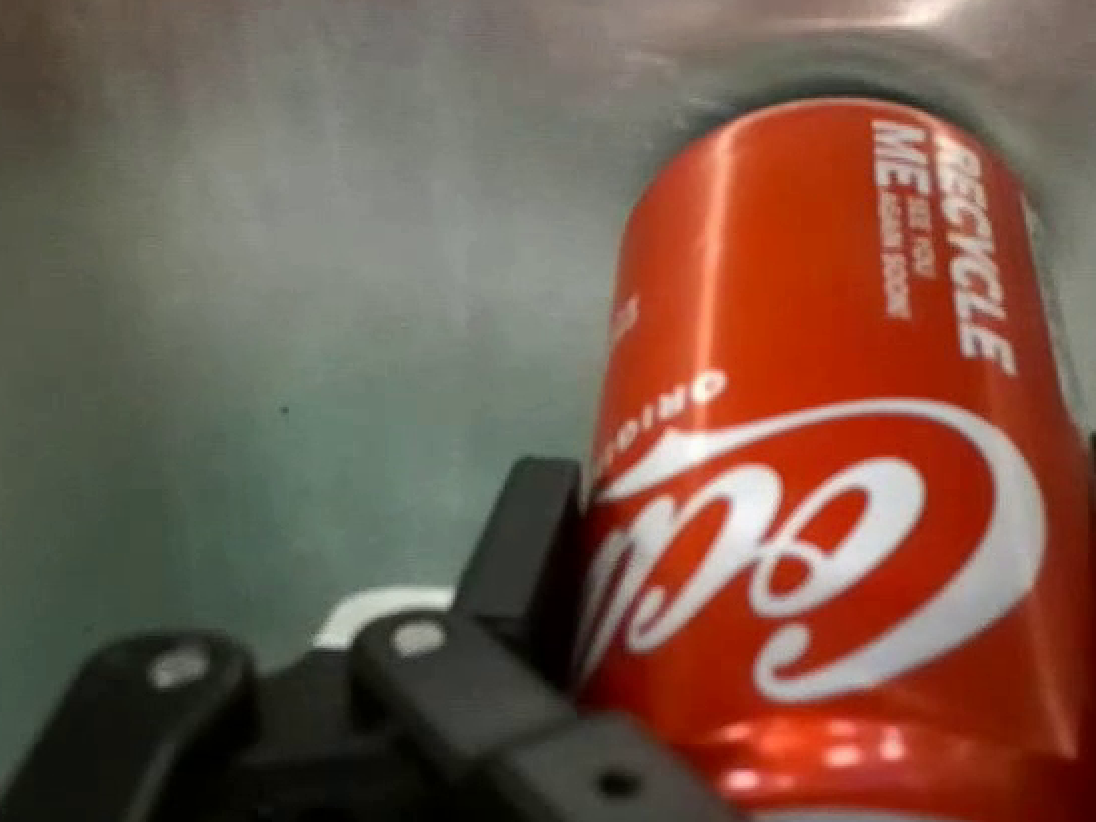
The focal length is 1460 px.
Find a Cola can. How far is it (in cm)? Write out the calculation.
Position in the image: (835, 276)
Endpoints: (583, 542), (1084, 441)
Size in pixels = √((1084 - 583)² + (542 - 441)²) = 511 px
Actual size ≈ 5.1 cm
Distance = focal length · actual size / size in pixels = 1460 · 5.1 / 511 = 14.6 cm
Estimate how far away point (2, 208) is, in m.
0.172
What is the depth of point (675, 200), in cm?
17.5
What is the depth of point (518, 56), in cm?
19.5
